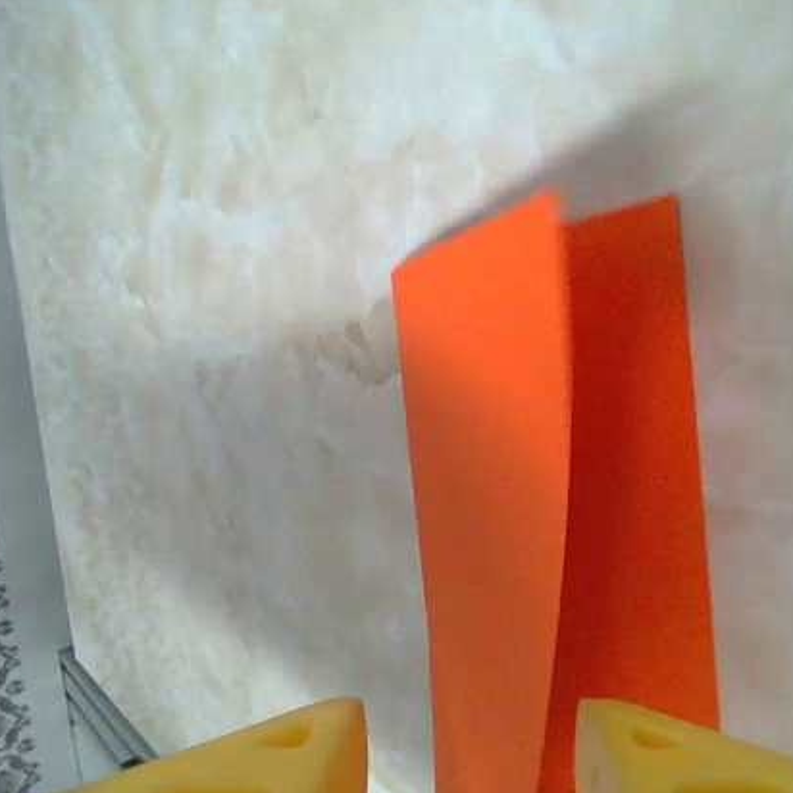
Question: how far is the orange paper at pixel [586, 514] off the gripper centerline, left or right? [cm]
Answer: right 2.6 centimetres

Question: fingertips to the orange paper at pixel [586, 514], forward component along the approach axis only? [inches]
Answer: around 3.0 inches

